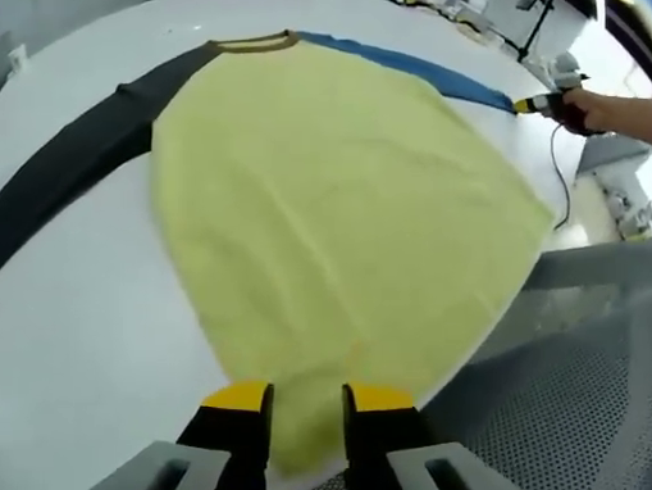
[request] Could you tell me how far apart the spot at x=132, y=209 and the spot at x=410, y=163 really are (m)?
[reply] 0.222
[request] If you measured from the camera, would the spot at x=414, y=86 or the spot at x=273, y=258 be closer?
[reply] spot at x=273, y=258
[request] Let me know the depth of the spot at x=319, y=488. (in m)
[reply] 0.103
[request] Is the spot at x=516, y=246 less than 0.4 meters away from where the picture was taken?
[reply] Yes.
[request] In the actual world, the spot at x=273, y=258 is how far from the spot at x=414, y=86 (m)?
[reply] 0.300
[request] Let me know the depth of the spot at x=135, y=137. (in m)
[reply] 0.170
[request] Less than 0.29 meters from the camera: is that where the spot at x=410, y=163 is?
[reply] Yes.
